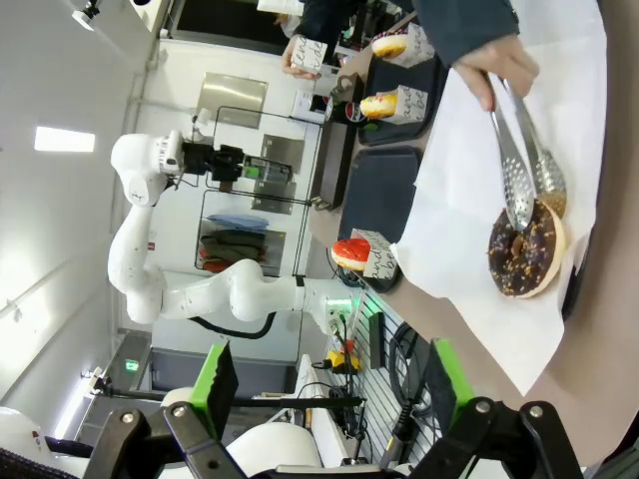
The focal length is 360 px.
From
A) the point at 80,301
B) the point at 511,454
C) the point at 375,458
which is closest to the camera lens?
the point at 511,454

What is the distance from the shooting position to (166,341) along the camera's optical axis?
13.064 feet

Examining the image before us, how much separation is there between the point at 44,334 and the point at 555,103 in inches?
135.30

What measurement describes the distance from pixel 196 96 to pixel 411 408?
12.780 ft

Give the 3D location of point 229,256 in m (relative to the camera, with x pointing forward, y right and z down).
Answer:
(4.019, -1.035, 0.118)

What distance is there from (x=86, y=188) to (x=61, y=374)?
1.81 meters

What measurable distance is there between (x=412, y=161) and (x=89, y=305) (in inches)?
147.75

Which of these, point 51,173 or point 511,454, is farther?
point 51,173

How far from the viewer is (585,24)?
0.23 meters

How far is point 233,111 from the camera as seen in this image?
147.16 inches

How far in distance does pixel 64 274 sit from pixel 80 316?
56.0 centimetres

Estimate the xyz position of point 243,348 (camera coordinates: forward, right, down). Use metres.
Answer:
(4.109, -0.915, 1.212)

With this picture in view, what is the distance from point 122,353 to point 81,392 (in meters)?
0.91

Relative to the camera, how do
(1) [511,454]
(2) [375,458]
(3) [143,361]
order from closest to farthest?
1. (1) [511,454]
2. (2) [375,458]
3. (3) [143,361]

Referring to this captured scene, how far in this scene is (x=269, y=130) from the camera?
3.81 m

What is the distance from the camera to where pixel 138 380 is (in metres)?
3.58

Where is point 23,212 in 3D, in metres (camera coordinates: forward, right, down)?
(2.039, -2.217, -0.258)

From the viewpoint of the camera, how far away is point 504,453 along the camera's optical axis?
8.1 cm

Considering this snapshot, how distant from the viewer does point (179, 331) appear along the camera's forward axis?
3.97m

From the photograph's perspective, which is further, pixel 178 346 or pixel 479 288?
pixel 178 346

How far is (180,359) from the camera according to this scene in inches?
157.67

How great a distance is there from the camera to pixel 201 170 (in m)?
0.78

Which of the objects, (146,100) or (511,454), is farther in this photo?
(146,100)
